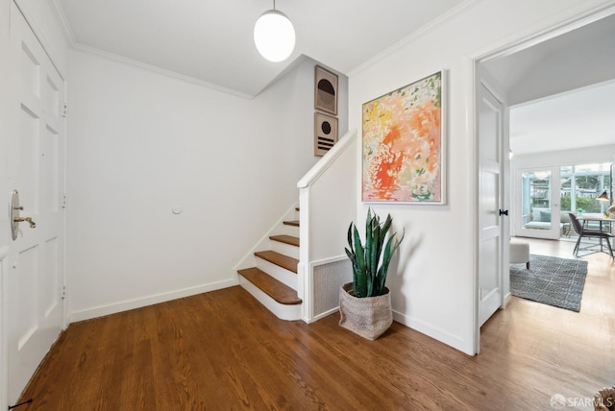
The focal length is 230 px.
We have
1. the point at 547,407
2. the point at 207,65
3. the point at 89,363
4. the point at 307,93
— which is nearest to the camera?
the point at 547,407

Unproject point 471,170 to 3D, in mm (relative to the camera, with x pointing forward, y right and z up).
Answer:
(1454, 1037, 222)

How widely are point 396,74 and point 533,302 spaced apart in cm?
253

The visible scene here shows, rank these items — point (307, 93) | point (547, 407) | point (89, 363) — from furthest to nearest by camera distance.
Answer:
1. point (307, 93)
2. point (89, 363)
3. point (547, 407)

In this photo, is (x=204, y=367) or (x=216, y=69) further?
(x=216, y=69)

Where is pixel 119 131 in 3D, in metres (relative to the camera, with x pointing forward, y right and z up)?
(2.01, -1.65, 0.65)

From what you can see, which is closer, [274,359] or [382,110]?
[274,359]

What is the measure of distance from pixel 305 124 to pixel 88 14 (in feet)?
7.36

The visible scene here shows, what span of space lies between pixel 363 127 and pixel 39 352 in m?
2.70

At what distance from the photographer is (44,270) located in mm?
1460

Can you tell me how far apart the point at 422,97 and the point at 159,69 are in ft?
7.64

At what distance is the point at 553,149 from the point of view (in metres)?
5.72

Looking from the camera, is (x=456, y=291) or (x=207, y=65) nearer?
(x=456, y=291)

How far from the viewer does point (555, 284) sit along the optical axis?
272 cm

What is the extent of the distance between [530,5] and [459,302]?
1757mm

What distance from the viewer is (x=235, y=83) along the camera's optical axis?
2.44 metres

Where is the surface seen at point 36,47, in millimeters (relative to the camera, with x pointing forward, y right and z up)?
(1251, -1477, 860)

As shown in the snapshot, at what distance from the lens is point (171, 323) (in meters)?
1.86

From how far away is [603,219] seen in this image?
416 cm

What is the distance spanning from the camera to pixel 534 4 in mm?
1223

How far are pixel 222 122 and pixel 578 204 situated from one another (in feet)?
27.2

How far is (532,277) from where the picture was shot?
3018 mm

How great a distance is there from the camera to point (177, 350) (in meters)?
1.53
